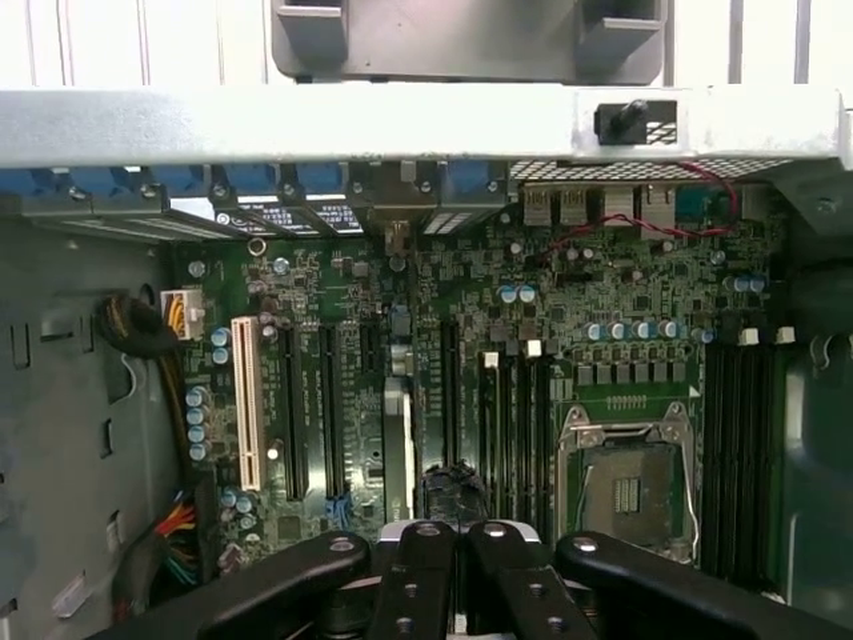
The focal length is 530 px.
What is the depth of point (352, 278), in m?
0.266
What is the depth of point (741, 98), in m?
0.121
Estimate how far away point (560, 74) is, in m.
0.281
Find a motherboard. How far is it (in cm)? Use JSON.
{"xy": [504, 370], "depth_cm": 26.9}
